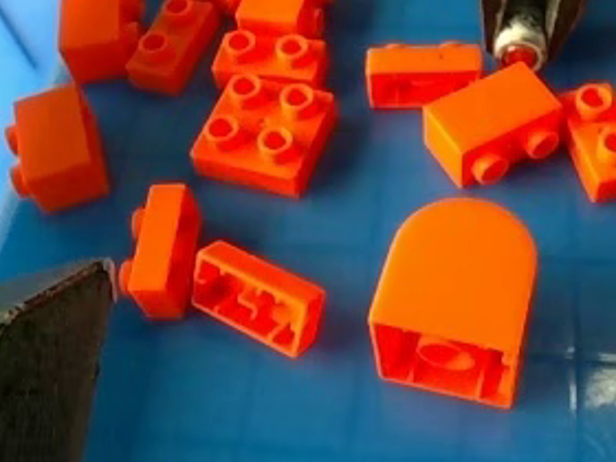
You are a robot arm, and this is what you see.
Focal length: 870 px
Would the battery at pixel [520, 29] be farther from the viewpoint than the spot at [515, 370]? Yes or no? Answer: yes
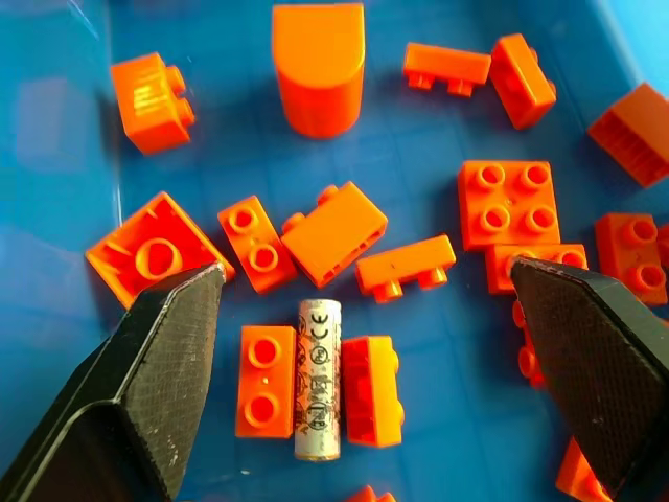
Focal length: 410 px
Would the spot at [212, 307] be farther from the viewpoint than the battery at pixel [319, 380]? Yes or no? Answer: no
